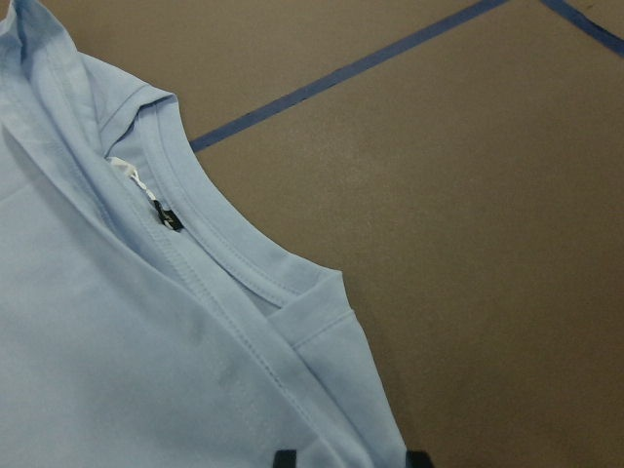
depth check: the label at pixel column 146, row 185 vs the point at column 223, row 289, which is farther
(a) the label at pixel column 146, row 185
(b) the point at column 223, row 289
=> (a)
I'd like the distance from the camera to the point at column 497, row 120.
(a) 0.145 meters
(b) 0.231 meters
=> (b)
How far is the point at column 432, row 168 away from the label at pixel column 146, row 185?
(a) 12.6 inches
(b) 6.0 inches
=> (b)
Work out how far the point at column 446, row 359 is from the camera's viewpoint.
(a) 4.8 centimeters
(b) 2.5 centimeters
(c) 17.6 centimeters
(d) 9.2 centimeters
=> (c)
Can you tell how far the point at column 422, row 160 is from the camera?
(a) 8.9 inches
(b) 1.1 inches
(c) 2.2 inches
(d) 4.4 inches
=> (a)
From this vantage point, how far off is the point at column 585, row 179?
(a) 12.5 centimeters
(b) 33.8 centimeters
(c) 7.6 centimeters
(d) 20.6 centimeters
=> (d)
